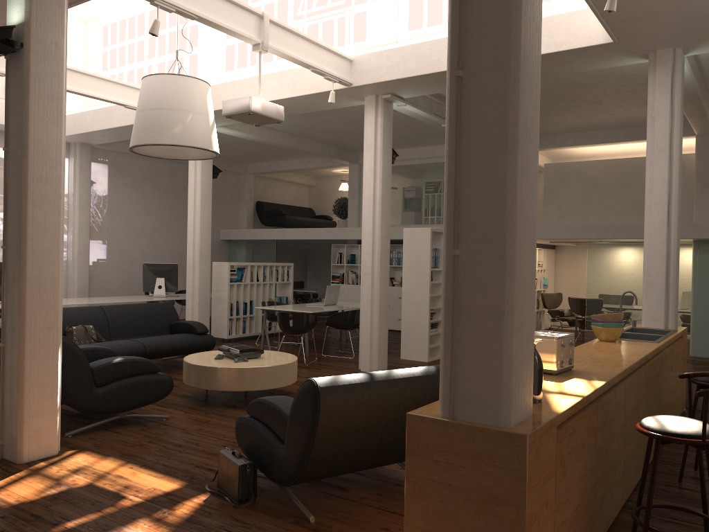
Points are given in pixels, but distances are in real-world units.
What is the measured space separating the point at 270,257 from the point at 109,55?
764 centimetres

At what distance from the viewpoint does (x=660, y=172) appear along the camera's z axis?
8.43 metres

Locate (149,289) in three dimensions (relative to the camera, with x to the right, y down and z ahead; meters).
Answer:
(-5.37, 0.63, 16.07)

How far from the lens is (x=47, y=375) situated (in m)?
6.03

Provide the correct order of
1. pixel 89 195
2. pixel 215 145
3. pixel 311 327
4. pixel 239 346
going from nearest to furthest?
pixel 239 346 → pixel 215 145 → pixel 311 327 → pixel 89 195

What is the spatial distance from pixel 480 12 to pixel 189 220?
11.5m

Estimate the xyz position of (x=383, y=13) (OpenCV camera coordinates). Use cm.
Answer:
(54, -467, 1136)

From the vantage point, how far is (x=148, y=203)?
18.7 meters

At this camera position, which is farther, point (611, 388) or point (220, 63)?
point (220, 63)

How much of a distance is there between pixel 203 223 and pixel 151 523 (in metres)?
9.86

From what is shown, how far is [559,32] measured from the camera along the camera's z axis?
8540 millimetres

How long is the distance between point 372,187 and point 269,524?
7.31 m

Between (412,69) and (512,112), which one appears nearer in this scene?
(512,112)

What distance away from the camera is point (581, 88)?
11.5 metres

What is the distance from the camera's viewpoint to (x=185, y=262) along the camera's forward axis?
19.9 m

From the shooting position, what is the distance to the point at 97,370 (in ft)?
22.6

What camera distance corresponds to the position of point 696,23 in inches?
295

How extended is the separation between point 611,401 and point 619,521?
104 centimetres

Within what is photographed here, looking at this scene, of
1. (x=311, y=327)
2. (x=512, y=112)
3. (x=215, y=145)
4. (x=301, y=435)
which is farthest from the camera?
(x=311, y=327)

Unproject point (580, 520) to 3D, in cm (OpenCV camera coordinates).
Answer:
(144, 162, 392)

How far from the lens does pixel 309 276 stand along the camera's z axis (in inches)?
987

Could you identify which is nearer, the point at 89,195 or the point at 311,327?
the point at 311,327

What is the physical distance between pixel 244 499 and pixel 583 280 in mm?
16167
